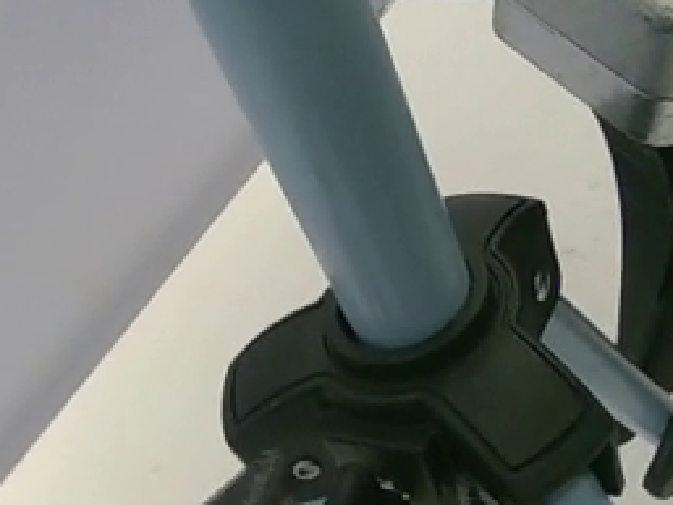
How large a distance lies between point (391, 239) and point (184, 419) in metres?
0.463

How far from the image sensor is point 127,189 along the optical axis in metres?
0.664

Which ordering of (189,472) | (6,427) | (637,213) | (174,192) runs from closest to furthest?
(637,213), (189,472), (6,427), (174,192)

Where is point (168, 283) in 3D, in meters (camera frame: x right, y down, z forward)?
(-0.107, 0.022, 0.674)

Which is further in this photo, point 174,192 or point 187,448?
point 174,192

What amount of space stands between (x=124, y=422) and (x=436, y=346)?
1.570 feet

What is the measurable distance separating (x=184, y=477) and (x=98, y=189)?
7.73 inches

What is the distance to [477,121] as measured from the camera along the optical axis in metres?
0.687

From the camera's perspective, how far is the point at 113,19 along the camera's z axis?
2.092 feet

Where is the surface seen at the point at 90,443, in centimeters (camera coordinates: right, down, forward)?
(-14.1, 11.0, 59.2)

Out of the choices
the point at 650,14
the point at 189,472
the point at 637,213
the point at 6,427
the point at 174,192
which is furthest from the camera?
the point at 174,192

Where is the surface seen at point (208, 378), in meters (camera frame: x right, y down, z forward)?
(-0.074, 0.074, 0.598)

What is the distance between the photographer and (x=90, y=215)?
0.644 m

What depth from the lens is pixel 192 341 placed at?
2.054 ft

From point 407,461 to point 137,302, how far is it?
0.562 metres

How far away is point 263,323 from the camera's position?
2.024 ft

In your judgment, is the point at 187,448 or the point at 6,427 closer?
the point at 187,448

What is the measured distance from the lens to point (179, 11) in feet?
2.232

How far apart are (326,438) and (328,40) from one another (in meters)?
0.058

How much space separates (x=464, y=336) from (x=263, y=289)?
0.500 meters

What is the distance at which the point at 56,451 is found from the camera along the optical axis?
0.597m

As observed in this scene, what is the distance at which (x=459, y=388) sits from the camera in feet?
0.461

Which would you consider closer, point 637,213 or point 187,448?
point 637,213
